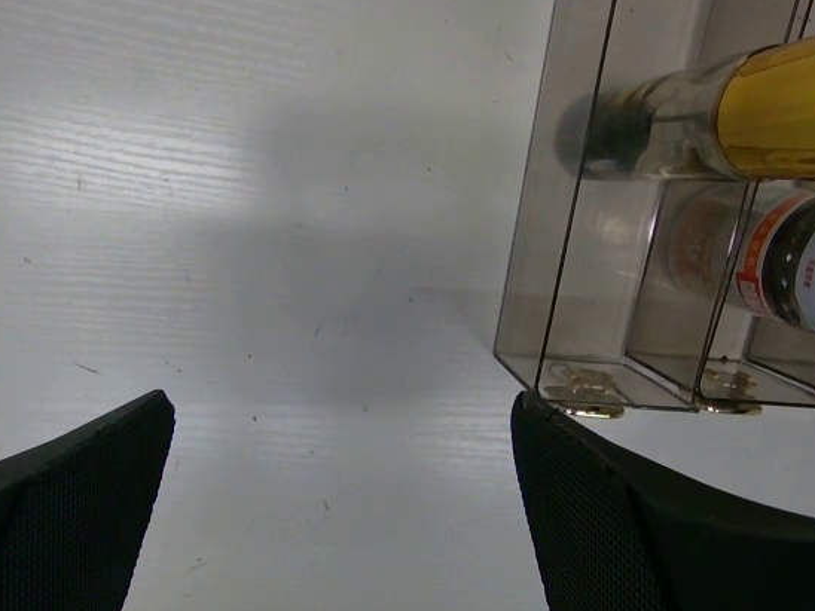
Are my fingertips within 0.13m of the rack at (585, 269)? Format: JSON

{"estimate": false}

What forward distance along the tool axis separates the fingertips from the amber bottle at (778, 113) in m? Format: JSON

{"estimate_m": 0.070}

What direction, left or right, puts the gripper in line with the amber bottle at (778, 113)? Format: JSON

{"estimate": "right"}

